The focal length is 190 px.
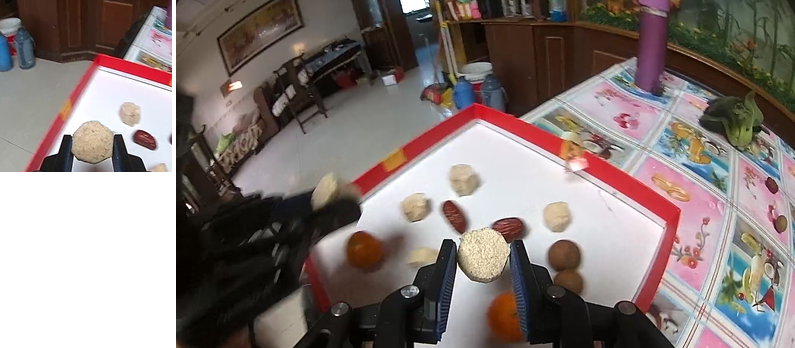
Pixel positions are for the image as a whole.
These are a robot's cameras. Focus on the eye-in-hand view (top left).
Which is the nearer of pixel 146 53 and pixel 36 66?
pixel 146 53

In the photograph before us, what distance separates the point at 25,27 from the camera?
5.206ft

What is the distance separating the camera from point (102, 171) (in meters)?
0.179

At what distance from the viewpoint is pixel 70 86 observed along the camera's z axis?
143.6cm

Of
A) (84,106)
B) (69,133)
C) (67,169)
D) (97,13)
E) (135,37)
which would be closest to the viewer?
(67,169)

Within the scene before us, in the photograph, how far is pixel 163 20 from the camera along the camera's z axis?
1.847 ft

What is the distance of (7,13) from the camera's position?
1821 mm

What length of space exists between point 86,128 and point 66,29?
4.894 feet

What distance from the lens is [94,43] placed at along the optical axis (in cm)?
160.6

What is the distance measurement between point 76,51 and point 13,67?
1.972ft

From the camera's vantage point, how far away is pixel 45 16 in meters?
1.434

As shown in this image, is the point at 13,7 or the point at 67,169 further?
the point at 13,7

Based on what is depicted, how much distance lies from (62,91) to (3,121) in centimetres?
48.5

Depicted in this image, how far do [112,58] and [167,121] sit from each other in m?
0.128

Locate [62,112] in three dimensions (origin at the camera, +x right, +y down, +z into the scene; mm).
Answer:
(-26, 29, 204)

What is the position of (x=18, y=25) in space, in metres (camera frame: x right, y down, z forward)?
(-0.609, -0.554, 1.568)

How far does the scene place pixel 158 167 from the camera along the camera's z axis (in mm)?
160

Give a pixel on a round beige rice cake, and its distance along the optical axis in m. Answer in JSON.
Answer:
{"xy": [93, 150], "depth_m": 0.095}
